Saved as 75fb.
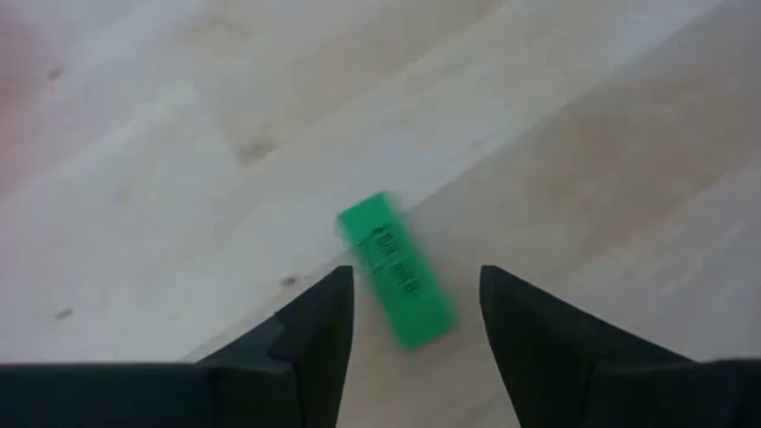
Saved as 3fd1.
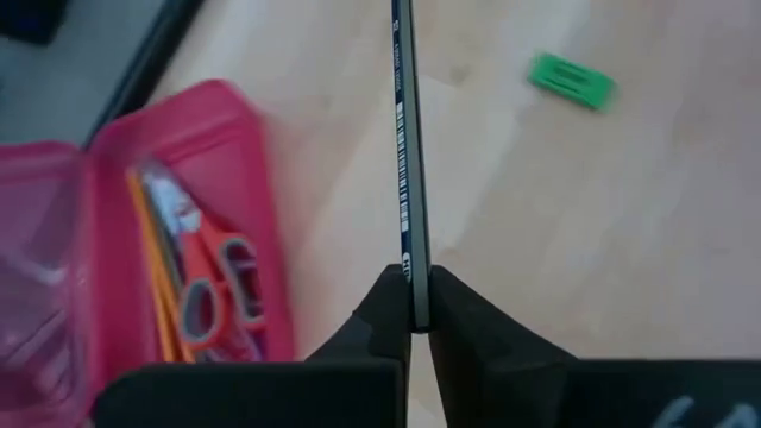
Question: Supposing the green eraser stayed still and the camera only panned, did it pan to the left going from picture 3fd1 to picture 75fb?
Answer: no

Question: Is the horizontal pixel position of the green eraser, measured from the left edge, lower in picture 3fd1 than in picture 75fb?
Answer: no

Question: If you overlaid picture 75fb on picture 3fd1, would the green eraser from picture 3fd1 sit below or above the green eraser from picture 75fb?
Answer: above

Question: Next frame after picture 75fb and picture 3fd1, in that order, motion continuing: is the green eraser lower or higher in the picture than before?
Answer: higher

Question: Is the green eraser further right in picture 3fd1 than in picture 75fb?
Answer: yes

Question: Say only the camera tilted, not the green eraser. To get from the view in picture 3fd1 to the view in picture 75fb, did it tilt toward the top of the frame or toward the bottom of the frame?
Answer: toward the top of the frame

